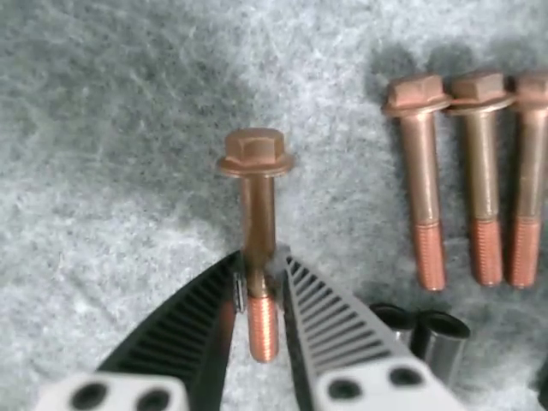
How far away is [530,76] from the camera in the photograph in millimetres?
115

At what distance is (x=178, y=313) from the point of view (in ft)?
0.33

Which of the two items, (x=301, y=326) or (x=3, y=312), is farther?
(x=3, y=312)

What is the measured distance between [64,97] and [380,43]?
0.10 meters

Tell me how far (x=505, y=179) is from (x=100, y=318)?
153 millimetres

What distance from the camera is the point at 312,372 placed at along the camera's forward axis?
0.254ft

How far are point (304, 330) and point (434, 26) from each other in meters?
0.10

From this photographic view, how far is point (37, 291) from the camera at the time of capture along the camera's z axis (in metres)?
0.14

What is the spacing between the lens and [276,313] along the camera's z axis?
0.12 meters

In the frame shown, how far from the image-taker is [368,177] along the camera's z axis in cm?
13.2

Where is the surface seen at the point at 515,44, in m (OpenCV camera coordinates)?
(0.076, -0.051, 0.122)

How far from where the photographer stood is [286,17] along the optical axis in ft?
0.39

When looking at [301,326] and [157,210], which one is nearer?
[301,326]

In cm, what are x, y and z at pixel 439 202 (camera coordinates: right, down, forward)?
(5.5, -0.1, 12.9)

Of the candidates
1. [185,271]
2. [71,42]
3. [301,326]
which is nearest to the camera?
[301,326]

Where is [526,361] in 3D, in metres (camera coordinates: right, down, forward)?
(0.101, 0.062, 0.154)

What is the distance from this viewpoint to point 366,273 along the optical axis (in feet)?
0.47

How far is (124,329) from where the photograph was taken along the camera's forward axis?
146 mm

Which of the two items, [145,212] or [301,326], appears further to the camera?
[145,212]

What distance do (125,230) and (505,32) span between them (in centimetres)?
14.0

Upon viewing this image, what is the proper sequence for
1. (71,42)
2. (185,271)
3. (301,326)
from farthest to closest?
(185,271) > (71,42) > (301,326)

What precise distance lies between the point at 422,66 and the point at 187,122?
77mm

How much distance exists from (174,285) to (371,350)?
82 mm
